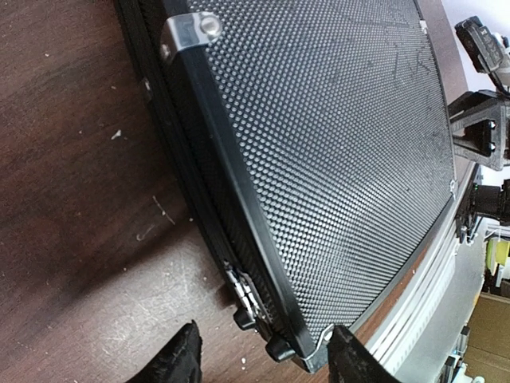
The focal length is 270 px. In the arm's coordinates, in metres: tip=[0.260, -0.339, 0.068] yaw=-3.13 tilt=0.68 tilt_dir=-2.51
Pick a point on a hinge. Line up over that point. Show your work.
Hinge: pixel (243, 287)
Spot straight below the gripper: (205, 288)
Error right in the picture ≈ 0.003 m
Error up in the picture ≈ 0.013 m
Picture right, in the arm's axes = (cos(yaw), sin(yaw)) = (cos(-3.13), sin(-3.13)) = (-1.000, -0.012)
Picture up, in the arm's axes = (-sin(yaw), cos(yaw)) = (0.012, -1.000)
Move = error right × picture right + error up × picture up = 0.003 × (-1.000, -0.012) + 0.013 × (0.012, -1.000) = (-0.003, -0.013) m
Target = tip + move = (0.260, -0.339) + (-0.003, -0.013) = (0.257, -0.352) m
Length of the move = √((-0.003)² + (-0.013)²) = 0.013 m
Lined up to begin with (within 0.02 m)? 0.013 < 0.02, so yes
